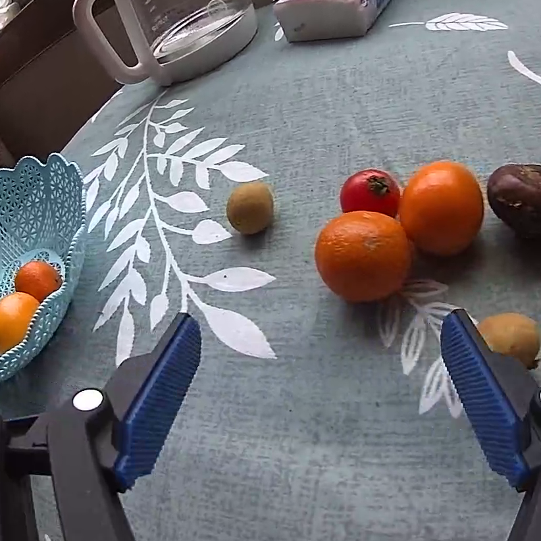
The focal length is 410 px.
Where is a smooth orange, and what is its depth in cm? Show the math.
Location: (362, 253)
Edge pixels: (314, 256), (411, 256)
Size in the image = 411 - 314 = 97 px
Real size ≈ 3.8 cm
Distance from the camera = focal length · real size / size in the image = 410 · 3.8 / 97 = 16.1 cm
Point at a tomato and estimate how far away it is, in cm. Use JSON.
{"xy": [374, 190], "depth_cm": 17.9}
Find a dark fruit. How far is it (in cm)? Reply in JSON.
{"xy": [534, 199], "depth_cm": 14.2}
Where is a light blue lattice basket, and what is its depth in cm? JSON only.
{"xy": [29, 214], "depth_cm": 28.9}
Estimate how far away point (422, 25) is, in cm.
32.5
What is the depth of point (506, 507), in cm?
9.5
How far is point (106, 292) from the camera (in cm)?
23.2
